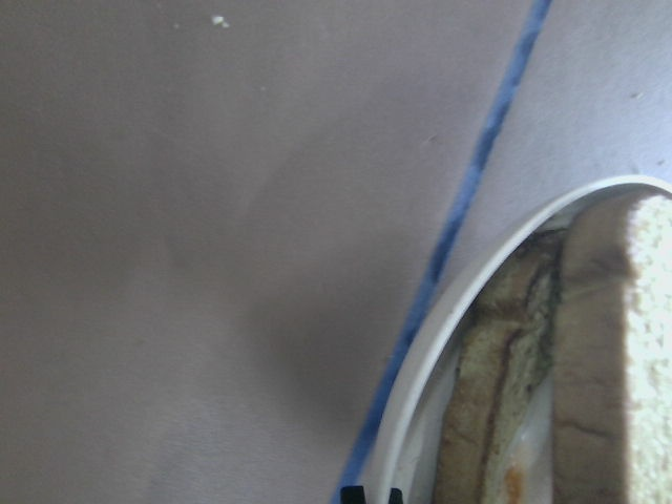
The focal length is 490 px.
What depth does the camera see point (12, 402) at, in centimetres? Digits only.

16.6

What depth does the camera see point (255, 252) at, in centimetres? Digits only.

19.8

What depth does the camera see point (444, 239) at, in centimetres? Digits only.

24.5

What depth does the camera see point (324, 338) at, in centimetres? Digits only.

22.1

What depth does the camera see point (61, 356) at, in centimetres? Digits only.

17.1

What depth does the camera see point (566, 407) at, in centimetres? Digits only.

15.5

